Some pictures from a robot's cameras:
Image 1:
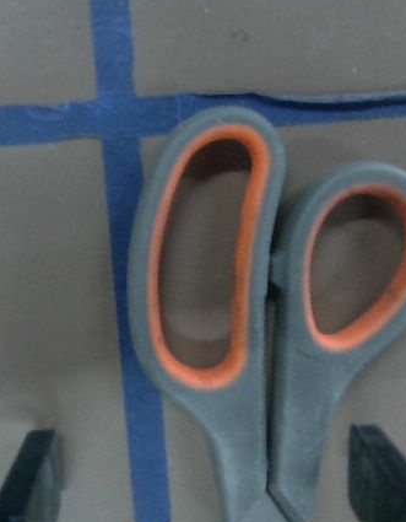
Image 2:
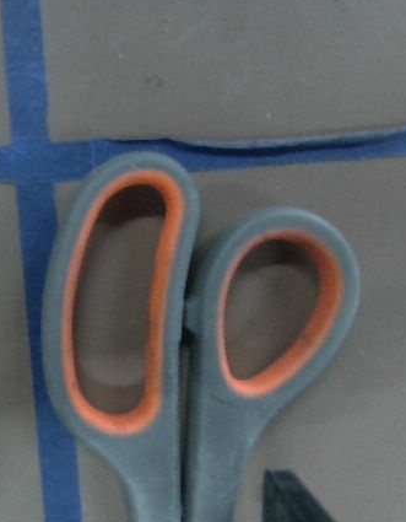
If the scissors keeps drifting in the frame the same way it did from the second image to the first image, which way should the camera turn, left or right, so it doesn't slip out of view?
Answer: right
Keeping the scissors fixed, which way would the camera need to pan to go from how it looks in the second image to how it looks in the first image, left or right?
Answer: left
